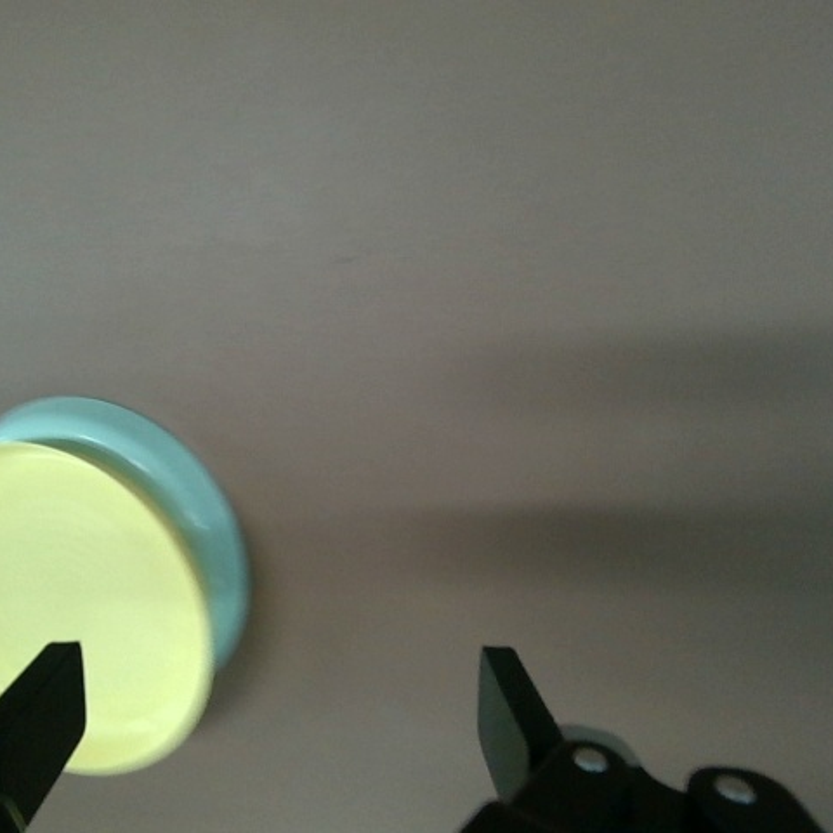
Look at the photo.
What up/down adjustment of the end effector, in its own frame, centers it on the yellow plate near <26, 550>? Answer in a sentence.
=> The up/down offset of the yellow plate near <26, 550> from the tool axis, in the end effector's frame, is 2.8 centimetres down.
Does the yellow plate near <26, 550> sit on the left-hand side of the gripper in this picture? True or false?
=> True.
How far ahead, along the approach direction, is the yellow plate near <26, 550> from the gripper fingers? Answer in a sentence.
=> The axial distance from the jaws to the yellow plate near <26, 550> is 17.6 centimetres.
